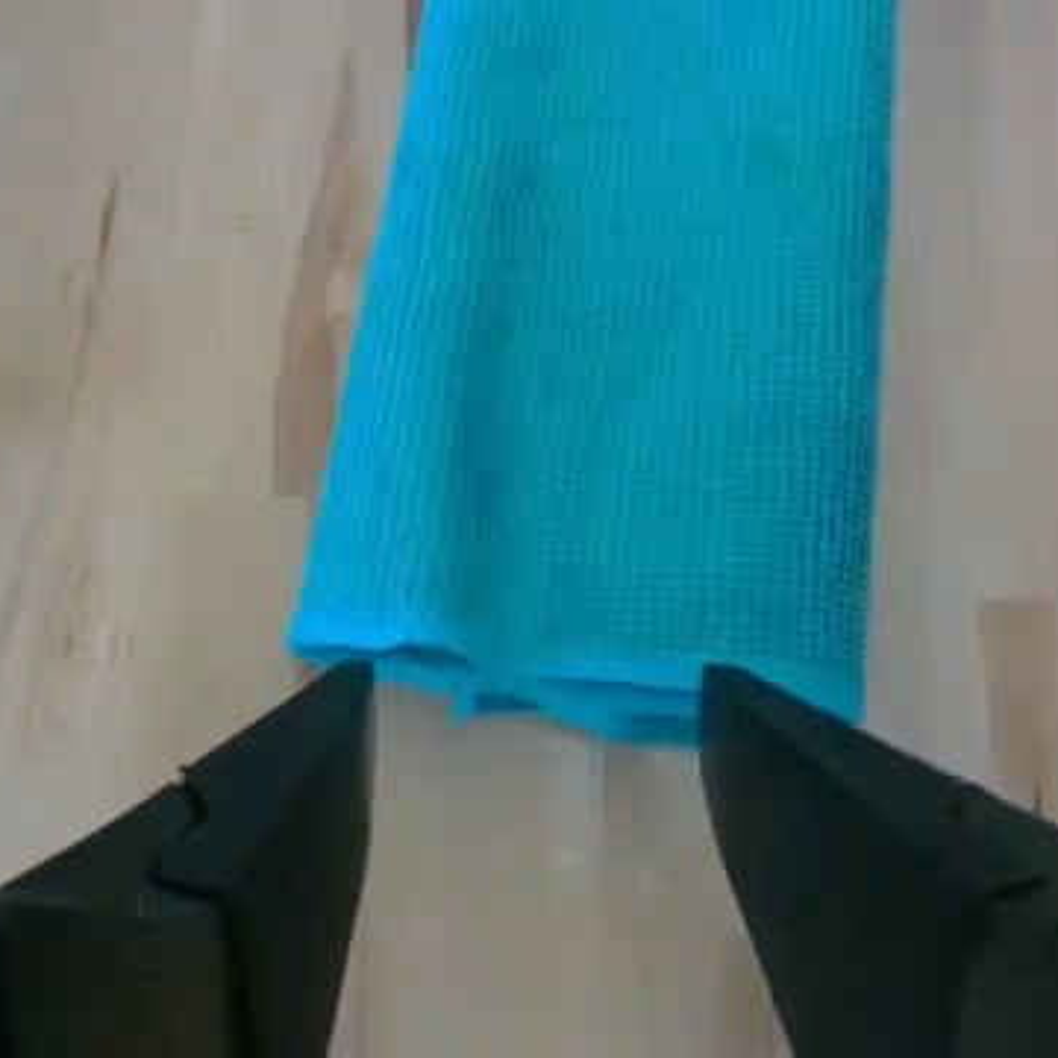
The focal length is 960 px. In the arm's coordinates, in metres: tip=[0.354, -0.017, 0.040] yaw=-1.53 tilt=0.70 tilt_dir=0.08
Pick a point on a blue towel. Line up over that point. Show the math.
Blue towel: pixel (598, 498)
Going straight down, the gripper lands at: (529, 743)
Gap right in the image ≈ 0.009 m
Gap up in the image ≈ 0.031 m
Image right, in the arm's axes = (cos(yaw), sin(yaw)) = (cos(-1.53), sin(-1.53)) = (0.041, -0.999)
Image up, in the arm's axes = (-sin(yaw), cos(yaw)) = (0.999, 0.041)
Move = gap right · image right + gap up · image up = 0.009 · (0.041, -0.999) + 0.031 · (0.999, 0.041) = (0.031, -0.008) m
Goal = tip + move = (0.354, -0.017) + (0.031, -0.008) = (0.385, -0.025) m
Length of the move = √(0.031² + (-0.008)²) = 0.032 m
Lined up before moving (within 0.02 m)? 0.032 ≥ 0.02, so no
